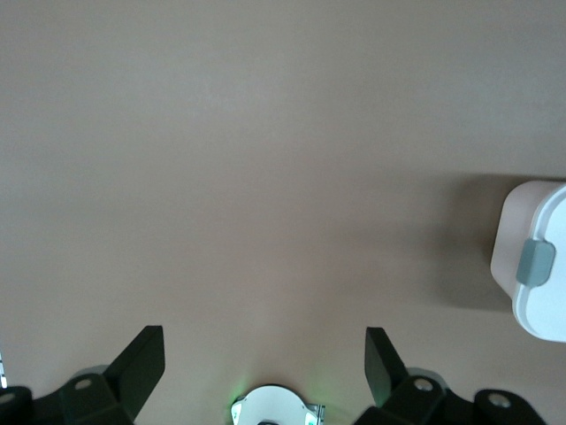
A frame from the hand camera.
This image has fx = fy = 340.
Point column 406, row 297 — depth? Reply in plain English.
The depth at point column 406, row 297 is 66.0cm.
Compute the depth difference, point column 340, row 108 minus point column 396, row 382. Reply in plain English.
Point column 340, row 108 is farther from the camera than point column 396, row 382 by 47.2cm.
Need the farther of point column 34, row 295 and point column 406, row 44 from the camera. Reply in plain English.
Looking at point column 34, row 295 and point column 406, row 44, the one further back is point column 34, row 295.
Between point column 70, row 305 and point column 256, row 122, which is nearer the lens? Reply in plain English.
The nearer to the camera, of point column 256, row 122 and point column 70, row 305, is point column 256, row 122.
What distance is there between point column 406, row 44 and point column 34, row 295? Reply in plain English.
In the real scene, point column 406, row 44 and point column 34, row 295 are separated by 89.1cm, point to point.
